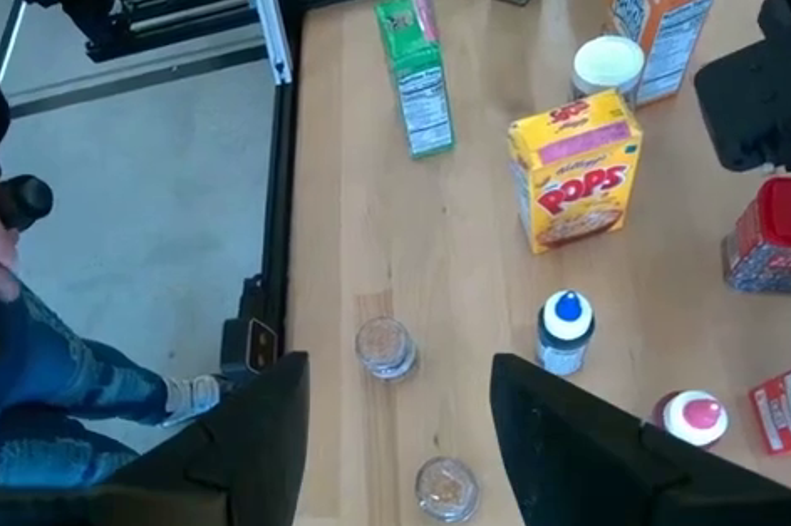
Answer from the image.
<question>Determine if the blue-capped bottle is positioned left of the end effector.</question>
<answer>no</answer>
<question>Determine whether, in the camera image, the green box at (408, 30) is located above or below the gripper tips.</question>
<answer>above</answer>
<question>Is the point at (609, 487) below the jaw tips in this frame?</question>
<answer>yes</answer>
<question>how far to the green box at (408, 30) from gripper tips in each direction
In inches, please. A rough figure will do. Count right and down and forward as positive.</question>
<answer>[1, -4, 14]</answer>
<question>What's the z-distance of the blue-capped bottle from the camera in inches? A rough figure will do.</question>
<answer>13</answer>
